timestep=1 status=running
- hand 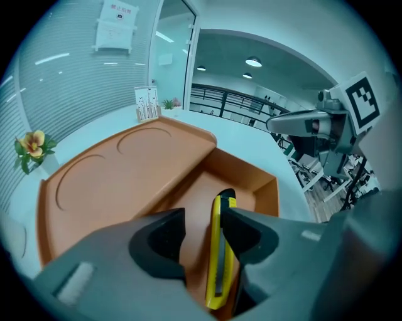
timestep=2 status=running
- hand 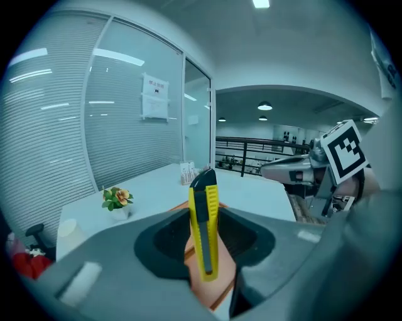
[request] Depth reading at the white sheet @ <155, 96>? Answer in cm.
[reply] Estimated at 81.2 cm.
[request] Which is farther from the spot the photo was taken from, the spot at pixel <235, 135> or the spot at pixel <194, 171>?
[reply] Looks like the spot at pixel <235, 135>.
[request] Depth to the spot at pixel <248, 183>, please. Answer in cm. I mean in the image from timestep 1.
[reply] It's 14.9 cm away.
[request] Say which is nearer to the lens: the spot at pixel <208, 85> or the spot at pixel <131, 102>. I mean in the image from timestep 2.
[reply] The spot at pixel <131, 102>, by the look of it.
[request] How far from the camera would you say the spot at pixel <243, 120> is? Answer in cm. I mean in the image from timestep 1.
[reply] It's 430.7 cm away.
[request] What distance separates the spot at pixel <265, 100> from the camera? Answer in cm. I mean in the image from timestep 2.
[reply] Looks like 396.2 cm.
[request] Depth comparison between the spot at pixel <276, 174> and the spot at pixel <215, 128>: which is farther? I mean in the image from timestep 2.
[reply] Farther: the spot at pixel <215, 128>
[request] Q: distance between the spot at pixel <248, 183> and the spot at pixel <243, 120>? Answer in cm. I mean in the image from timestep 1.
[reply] It comes to 510.2 cm.
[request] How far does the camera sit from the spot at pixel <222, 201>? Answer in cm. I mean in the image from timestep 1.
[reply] Close to 11.5 cm.
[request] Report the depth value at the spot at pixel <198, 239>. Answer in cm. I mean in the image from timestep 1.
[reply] Maybe 9.4 cm.
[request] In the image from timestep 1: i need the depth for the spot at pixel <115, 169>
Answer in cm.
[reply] The camera is 8.0 cm from the spot at pixel <115, 169>.
